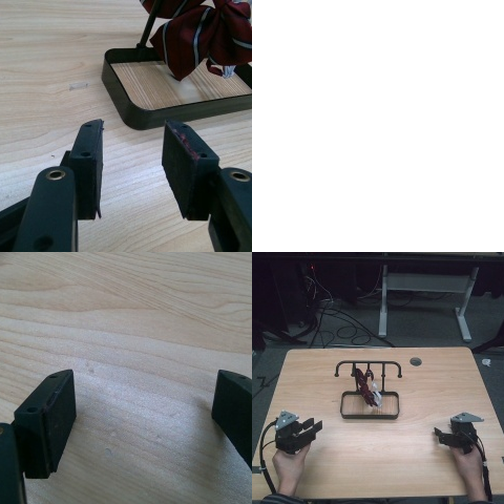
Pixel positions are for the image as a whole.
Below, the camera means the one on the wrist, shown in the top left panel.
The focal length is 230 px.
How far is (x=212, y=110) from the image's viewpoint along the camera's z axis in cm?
26.0

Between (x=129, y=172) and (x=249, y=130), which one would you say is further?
(x=249, y=130)

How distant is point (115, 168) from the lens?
19.9 centimetres

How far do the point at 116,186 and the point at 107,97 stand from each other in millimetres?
104

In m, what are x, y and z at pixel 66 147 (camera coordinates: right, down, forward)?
(-0.053, 0.019, 0.199)

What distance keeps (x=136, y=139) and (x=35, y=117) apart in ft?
0.327

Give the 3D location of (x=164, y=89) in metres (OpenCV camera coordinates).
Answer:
(0.044, -0.042, 0.269)

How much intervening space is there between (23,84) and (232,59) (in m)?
0.212

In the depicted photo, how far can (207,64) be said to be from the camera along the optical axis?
26.7cm

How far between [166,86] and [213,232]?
8.61 inches

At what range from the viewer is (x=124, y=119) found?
0.758 feet

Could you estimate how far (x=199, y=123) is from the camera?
0.262m

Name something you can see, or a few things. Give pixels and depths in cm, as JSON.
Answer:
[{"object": "bow", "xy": [205, 36], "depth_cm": 23.2}]

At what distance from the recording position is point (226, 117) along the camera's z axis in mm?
280

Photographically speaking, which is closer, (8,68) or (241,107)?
(8,68)

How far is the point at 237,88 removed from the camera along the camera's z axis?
1.017 feet

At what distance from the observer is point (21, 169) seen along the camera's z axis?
0.176 metres

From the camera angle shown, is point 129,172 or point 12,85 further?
point 12,85
